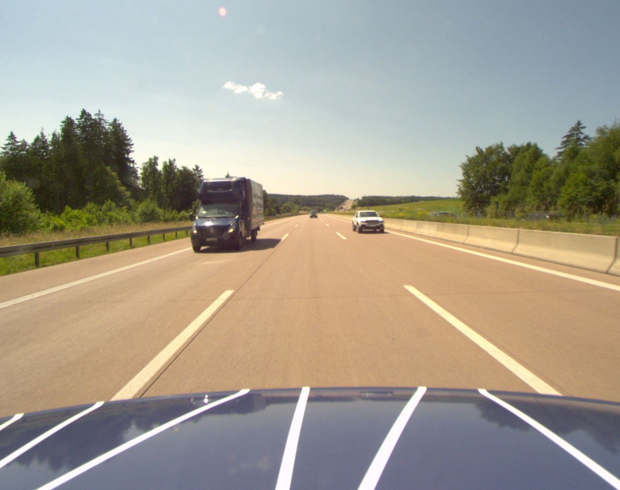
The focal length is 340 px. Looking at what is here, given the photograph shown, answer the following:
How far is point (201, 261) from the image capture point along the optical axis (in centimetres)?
1219

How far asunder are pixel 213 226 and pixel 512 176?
78.2 m

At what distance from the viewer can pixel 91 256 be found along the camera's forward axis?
47.1 feet

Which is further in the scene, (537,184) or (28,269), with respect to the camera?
(537,184)

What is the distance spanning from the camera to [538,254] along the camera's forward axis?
10.1 meters

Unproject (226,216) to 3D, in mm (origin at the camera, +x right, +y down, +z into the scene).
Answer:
(-3671, -1262, 14795)

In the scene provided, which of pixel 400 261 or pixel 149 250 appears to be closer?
pixel 400 261

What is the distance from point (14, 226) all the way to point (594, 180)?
63931 mm

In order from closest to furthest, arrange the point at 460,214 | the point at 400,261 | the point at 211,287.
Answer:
1. the point at 211,287
2. the point at 400,261
3. the point at 460,214

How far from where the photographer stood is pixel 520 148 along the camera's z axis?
252 ft

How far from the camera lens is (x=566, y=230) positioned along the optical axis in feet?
36.0

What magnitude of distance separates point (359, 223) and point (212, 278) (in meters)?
18.7

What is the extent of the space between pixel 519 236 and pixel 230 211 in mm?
11382

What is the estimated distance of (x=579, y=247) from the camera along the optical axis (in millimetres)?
8604

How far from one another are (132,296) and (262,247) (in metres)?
9.66

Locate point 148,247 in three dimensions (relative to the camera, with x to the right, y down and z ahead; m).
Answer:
(-8.37, 0.05, 17.70)

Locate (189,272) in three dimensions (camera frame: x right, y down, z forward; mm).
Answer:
(-3485, 762, 9910)

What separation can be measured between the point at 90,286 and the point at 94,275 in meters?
1.81

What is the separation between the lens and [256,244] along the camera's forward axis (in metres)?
17.9

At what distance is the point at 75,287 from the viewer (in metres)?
8.20

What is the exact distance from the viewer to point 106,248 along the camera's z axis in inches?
598

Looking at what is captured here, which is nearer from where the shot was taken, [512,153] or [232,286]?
[232,286]

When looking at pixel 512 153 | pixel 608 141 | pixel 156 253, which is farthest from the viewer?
pixel 512 153
